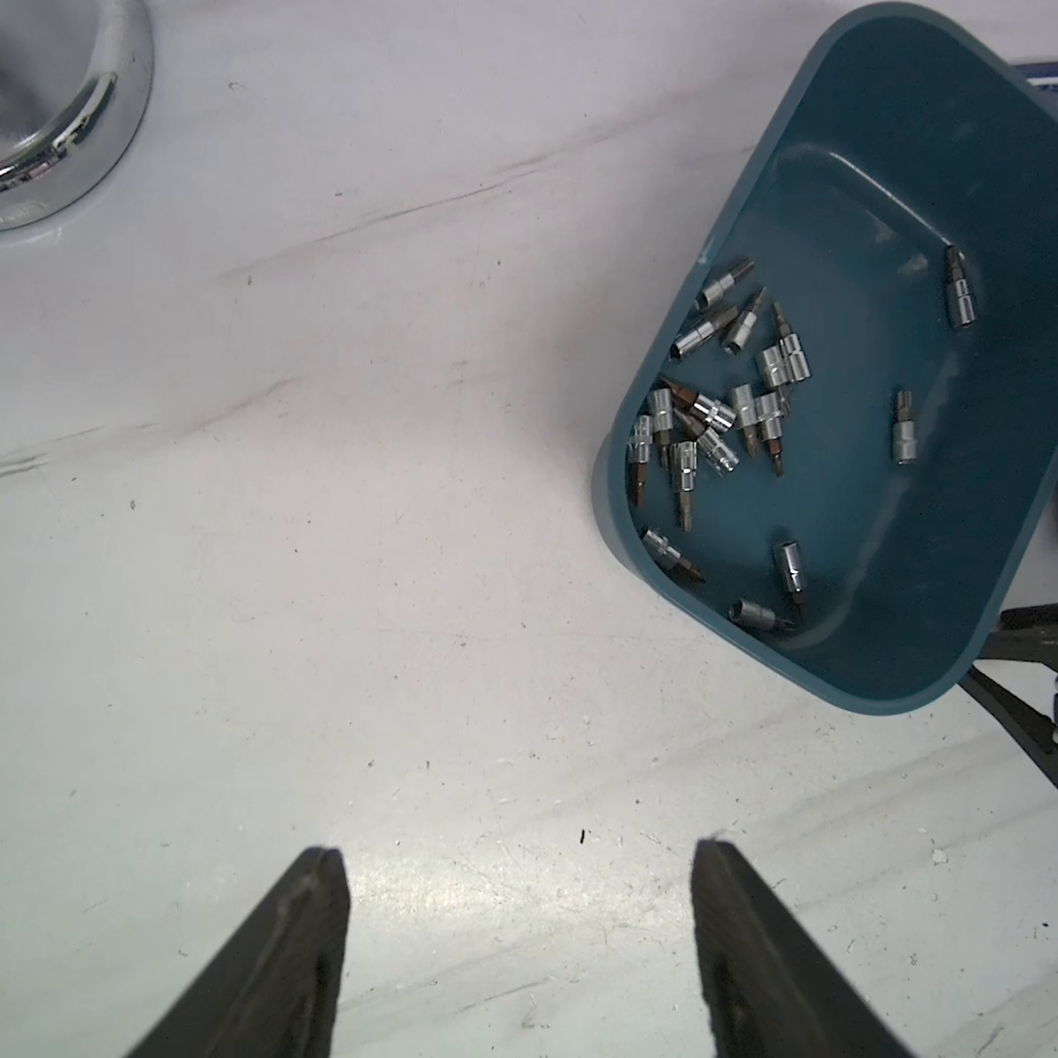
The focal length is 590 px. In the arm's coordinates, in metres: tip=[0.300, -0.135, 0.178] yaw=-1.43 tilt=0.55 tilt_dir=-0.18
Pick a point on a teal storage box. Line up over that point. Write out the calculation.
Teal storage box: at (916, 152)
Going straight down, the gripper lands at: (419, 671)
Gap right in the image ≈ 0.232 m
Gap up in the image ≈ 0.226 m
Image right, in the arm's axes = (cos(yaw), sin(yaw)) = (cos(-1.43), sin(-1.43)) = (0.140, -0.990)
Image up, in the arm's axes = (-sin(yaw), cos(yaw)) = (0.990, 0.140)
Move = gap right × image right + gap up × image up = 0.232 × (0.140, -0.990) + 0.226 × (0.990, 0.140) = (0.256, -0.198) m
Goal = tip + move = (0.300, -0.135) + (0.256, -0.198) = (0.556, -0.333) m
Distance to move = √(0.256² + (-0.198)²) = 0.324 m
Lined up to begin with (within 0.02 m)? 0.324 ≥ 0.02, so no
